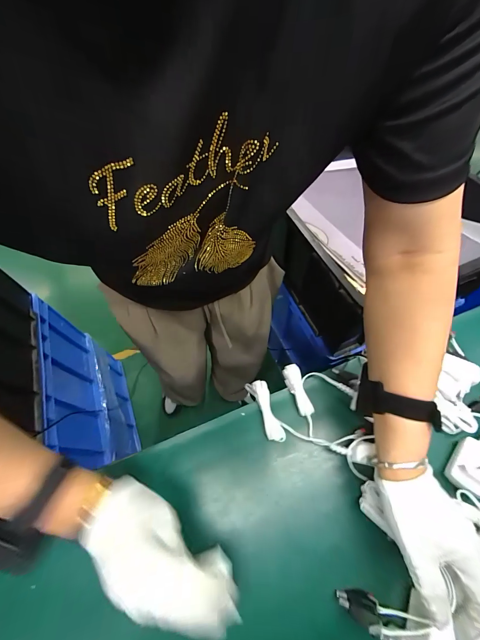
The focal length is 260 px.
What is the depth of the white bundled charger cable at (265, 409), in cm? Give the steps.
Edges: (254, 381), (280, 442)
Actual size ≈ 9.7 cm
Size in pixels = √((280 - 254)² + (442 - 381)²) = 66 px
Distance = focal length × actual size / size in pixels = 260 × 9.7 / 66 = 38.2 cm
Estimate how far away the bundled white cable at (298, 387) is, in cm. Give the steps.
Edges: (288, 364), (307, 417)
Actual size ≈ 8.4 cm
Size in pixels = √((307 - 288)² + (417 - 364)²) = 56 px
Distance = focal length × actual size / size in pixels = 260 × 8.4 / 56 = 39.0 cm
